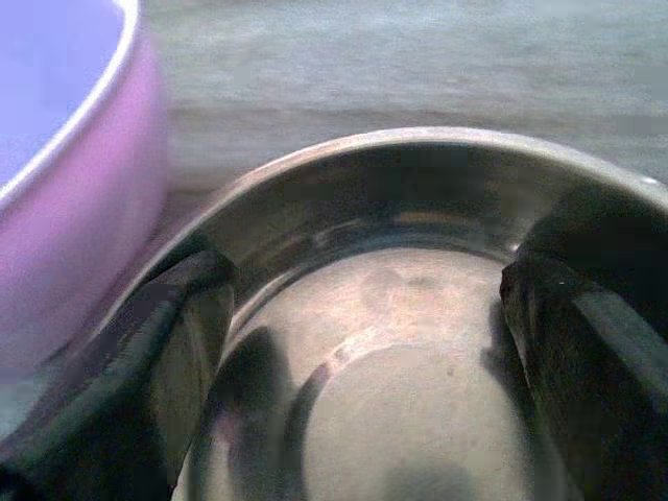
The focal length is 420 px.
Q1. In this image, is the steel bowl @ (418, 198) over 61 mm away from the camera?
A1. Yep.

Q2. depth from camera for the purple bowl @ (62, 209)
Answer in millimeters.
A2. It's about 80 mm away.

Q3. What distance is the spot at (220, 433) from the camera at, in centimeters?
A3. Depth: 9.7 cm.

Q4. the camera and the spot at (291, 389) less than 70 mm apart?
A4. Nope.

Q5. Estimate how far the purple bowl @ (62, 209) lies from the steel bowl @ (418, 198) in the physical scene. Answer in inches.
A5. About 3.3 in apart.

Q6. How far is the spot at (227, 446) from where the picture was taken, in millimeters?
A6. The camera is 97 mm from the spot at (227, 446).

